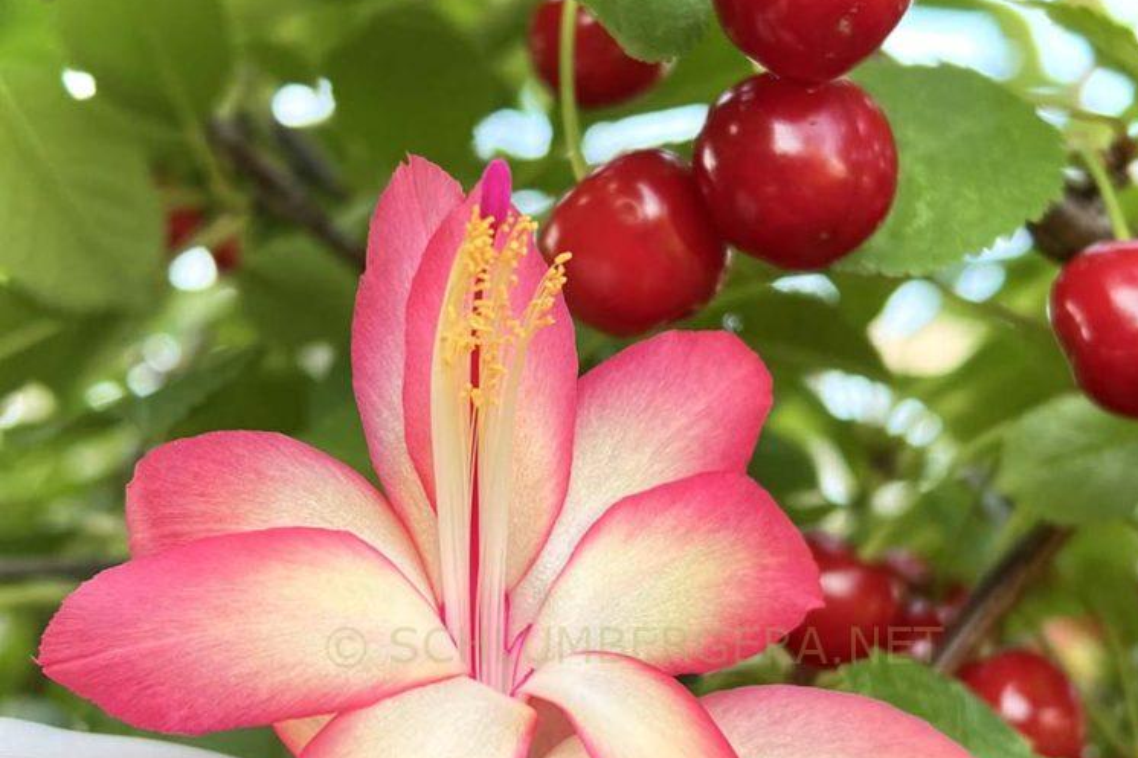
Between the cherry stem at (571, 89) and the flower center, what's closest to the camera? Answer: the flower center
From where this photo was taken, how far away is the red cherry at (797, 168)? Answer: ~6.4 in
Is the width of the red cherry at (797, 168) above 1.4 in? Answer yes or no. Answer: no
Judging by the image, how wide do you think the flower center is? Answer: ~0.2 in
